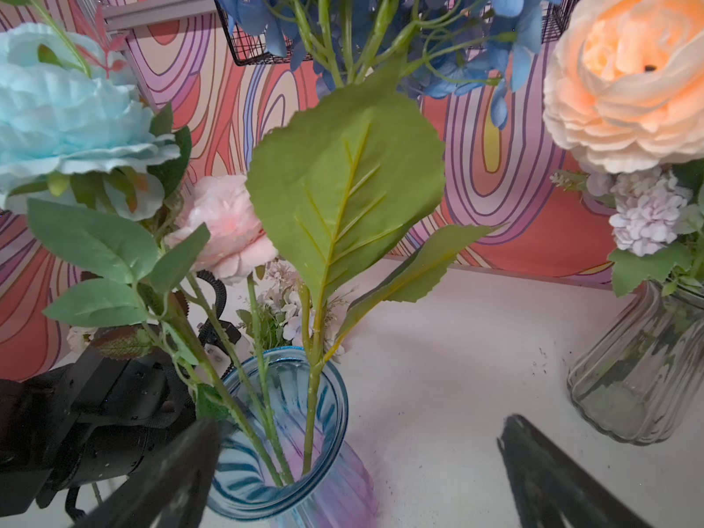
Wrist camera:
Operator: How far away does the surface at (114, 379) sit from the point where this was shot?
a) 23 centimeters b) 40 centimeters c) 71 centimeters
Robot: a
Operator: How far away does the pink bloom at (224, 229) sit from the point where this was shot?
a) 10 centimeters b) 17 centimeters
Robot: b
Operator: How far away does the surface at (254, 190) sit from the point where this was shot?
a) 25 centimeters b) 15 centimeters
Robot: b
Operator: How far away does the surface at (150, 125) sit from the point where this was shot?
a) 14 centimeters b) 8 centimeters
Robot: a
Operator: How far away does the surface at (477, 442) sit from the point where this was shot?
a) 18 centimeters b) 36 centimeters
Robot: b
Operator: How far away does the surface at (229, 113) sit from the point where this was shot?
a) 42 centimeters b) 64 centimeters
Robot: b
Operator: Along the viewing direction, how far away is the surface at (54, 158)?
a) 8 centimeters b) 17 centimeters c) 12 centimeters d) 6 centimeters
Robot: c
